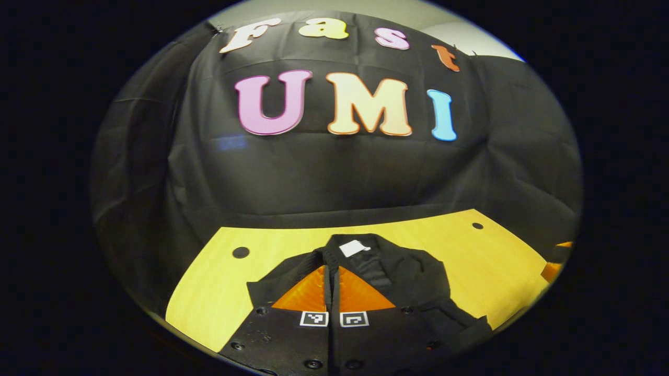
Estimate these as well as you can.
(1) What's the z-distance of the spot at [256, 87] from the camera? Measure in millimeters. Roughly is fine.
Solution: 474 mm.
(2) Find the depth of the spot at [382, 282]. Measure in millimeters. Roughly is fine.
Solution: 273 mm.
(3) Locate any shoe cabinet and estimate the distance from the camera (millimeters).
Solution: Shoe cabinet not visible.
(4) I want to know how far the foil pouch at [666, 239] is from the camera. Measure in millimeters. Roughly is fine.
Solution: No foil pouch visible.
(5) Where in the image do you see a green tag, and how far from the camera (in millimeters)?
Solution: No green tag in this image.
